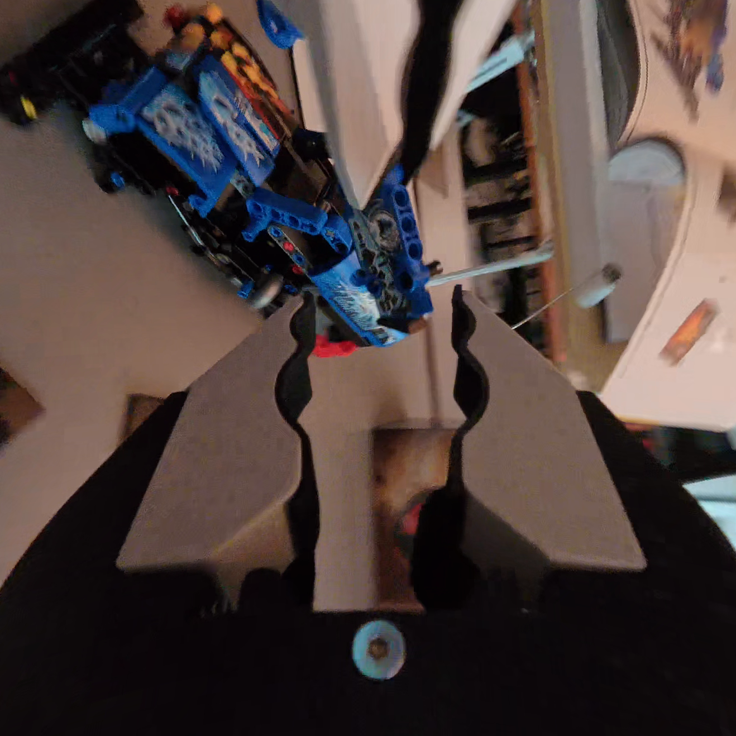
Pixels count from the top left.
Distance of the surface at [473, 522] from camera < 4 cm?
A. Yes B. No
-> B.
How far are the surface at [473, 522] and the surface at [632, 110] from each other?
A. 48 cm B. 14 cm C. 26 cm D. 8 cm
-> C.
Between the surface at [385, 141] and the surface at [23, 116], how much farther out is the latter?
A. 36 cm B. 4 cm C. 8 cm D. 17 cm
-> B.
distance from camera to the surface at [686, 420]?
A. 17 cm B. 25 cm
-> B.
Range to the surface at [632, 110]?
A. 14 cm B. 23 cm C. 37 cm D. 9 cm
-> B.
